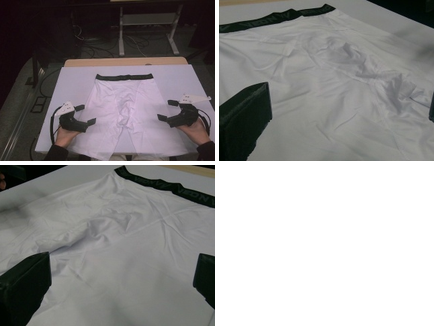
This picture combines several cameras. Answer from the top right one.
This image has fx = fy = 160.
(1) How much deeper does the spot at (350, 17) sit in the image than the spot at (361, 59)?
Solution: Roughly 14.5 centimeters.
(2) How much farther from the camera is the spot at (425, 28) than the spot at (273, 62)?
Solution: Just about 24.9 centimeters.
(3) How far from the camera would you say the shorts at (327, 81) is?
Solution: I'd say 23.1 centimeters.
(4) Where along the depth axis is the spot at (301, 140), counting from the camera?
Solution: That's 16.1 centimeters.
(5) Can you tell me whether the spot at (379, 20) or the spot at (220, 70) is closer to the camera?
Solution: The spot at (220, 70), I think.
